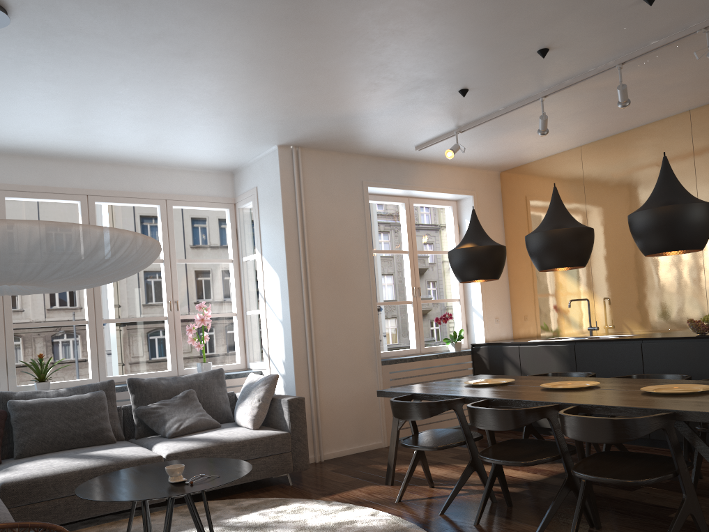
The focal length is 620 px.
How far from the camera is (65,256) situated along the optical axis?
252 centimetres

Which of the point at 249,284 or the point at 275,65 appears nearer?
the point at 275,65

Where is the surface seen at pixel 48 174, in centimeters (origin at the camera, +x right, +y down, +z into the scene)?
(-258, -77, 527)

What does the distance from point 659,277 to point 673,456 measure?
10.8 ft

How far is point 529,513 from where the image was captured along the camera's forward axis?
346 centimetres

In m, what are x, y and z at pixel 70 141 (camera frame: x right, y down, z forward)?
(-2.25, -0.98, 4.98)

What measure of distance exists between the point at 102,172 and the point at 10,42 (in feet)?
7.35

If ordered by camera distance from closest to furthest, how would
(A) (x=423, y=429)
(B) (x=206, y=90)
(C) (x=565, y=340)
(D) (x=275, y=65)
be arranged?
(D) (x=275, y=65) → (B) (x=206, y=90) → (C) (x=565, y=340) → (A) (x=423, y=429)

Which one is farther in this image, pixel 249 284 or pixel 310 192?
pixel 249 284

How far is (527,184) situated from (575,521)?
449cm

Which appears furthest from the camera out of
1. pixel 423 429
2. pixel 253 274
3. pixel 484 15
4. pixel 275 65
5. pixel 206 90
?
pixel 253 274

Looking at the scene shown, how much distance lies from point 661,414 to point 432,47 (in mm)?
2436

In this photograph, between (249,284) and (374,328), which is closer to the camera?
(374,328)

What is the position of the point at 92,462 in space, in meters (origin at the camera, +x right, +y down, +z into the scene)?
(-1.66, 1.24, 3.83)

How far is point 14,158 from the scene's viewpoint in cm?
515

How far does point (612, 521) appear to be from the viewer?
10.6 ft

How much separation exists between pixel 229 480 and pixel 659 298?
4.38 metres

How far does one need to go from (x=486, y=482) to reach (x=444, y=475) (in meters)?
0.83

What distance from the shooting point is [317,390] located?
17.6ft

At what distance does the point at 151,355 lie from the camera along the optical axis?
172ft

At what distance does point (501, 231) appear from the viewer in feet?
23.0

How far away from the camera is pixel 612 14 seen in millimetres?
3579

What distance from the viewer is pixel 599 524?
312cm
